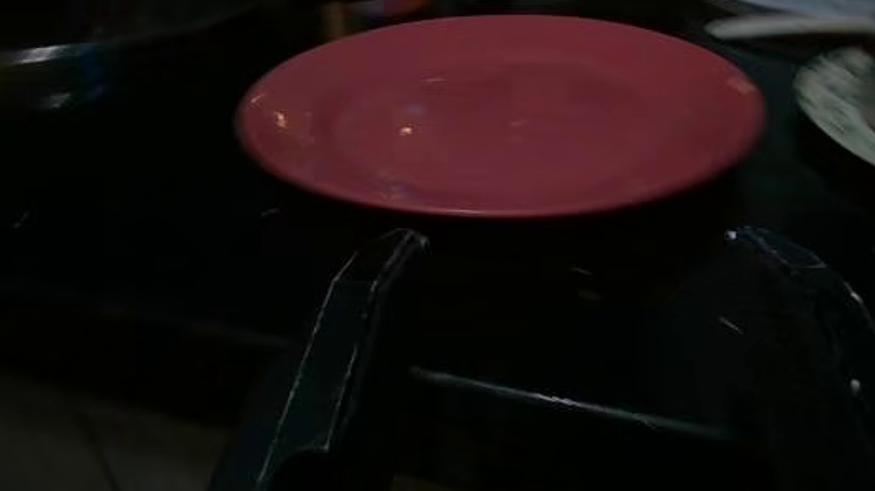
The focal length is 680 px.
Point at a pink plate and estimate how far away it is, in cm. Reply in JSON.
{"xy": [483, 116], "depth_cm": 29.4}
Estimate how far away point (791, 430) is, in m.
0.08
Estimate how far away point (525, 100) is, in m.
0.31
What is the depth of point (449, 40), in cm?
36.6
